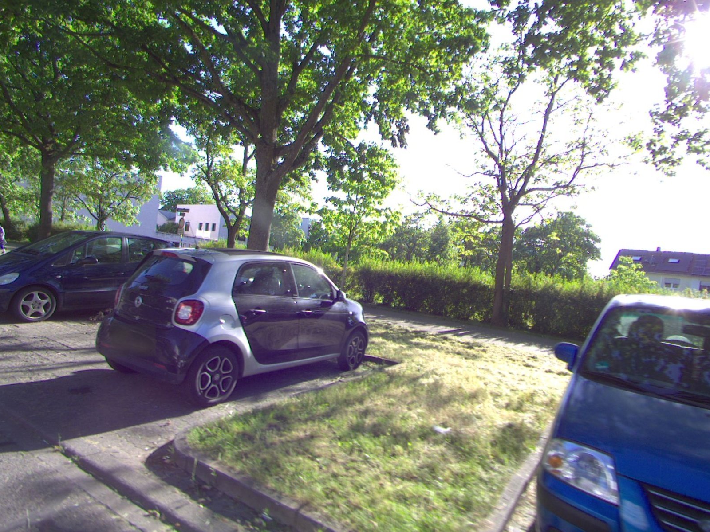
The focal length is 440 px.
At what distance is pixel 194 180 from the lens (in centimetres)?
2659

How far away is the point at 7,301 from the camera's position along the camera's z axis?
23.2ft

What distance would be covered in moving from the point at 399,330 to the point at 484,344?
2183 mm

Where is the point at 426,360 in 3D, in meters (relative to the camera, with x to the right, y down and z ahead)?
(1.18, 1.50, 7.11)

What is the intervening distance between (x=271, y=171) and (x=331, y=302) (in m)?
6.92

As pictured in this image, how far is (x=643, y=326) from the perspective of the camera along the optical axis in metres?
3.48

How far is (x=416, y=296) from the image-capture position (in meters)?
17.7

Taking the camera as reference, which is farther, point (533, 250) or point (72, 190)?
point (533, 250)

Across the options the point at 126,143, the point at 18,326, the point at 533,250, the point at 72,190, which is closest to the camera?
the point at 18,326

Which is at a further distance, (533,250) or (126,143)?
(533,250)

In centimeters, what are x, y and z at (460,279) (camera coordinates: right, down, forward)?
(400, 49, 1644)

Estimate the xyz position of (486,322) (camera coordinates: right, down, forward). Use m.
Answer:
(4.92, 2.02, 16.15)

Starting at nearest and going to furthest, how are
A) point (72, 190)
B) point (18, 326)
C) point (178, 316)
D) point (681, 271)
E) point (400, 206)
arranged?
point (178, 316) → point (18, 326) → point (400, 206) → point (72, 190) → point (681, 271)

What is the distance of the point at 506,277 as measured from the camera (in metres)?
15.2

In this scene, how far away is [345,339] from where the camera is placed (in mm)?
6085

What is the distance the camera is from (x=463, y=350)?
8.91m

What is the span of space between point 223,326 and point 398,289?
46.1 ft

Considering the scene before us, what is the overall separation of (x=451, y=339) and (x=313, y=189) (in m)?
14.8

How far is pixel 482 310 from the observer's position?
646 inches

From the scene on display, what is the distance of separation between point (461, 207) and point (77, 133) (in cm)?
1462

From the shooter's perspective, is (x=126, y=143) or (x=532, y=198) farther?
(x=126, y=143)

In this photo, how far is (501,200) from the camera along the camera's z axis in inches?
594

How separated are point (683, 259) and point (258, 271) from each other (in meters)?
69.3
